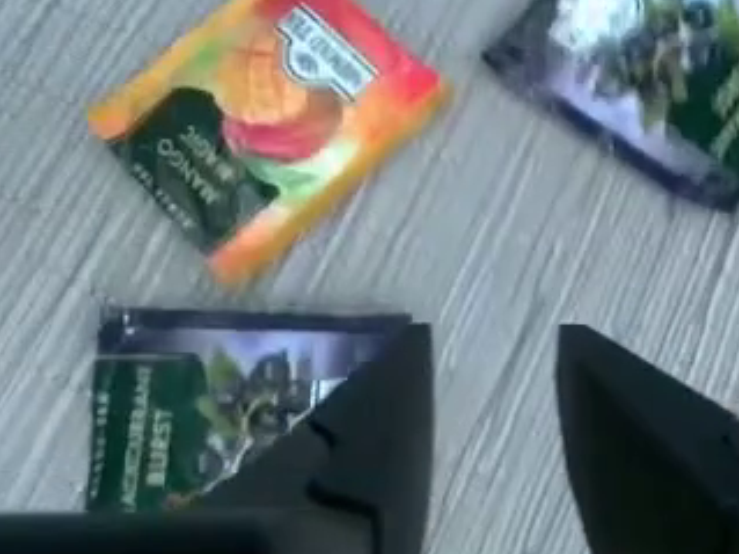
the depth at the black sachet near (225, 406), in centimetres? around 18.1 centimetres
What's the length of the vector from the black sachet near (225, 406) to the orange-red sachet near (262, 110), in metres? around 0.076 metres
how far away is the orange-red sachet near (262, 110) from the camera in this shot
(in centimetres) around 19.9 centimetres
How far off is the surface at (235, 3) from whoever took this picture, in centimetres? around 20.7 centimetres
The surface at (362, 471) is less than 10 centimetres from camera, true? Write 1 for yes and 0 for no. 1
